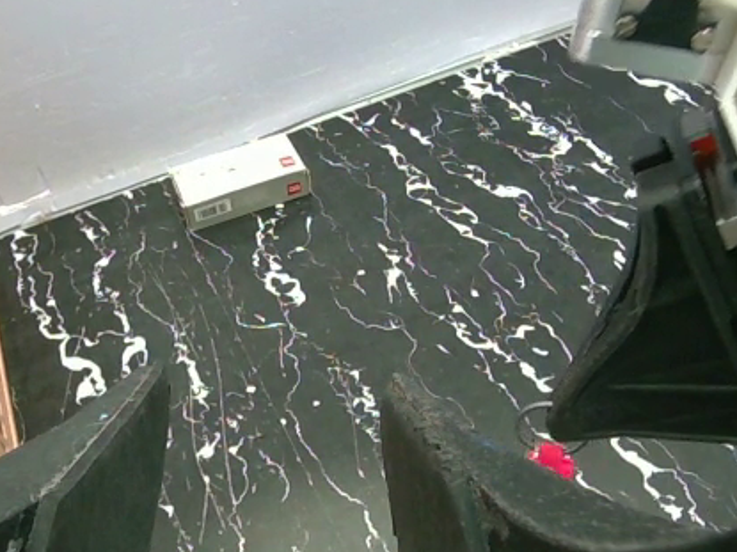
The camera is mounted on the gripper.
Question: I'd like to know the distance between the surface at column 373, row 11 and the surface at column 148, row 382.
A: 63.1 centimeters B: 42.2 centimeters
Answer: A

Question: What's the camera's distance to the surface at column 538, row 508?
A: 11.5 centimeters B: 7.6 centimeters
Answer: B

Question: How far from the camera would you say the surface at column 148, row 382 is?
A: 21.7 centimeters B: 37.5 centimeters C: 12.5 centimeters D: 64.9 centimeters
Answer: C

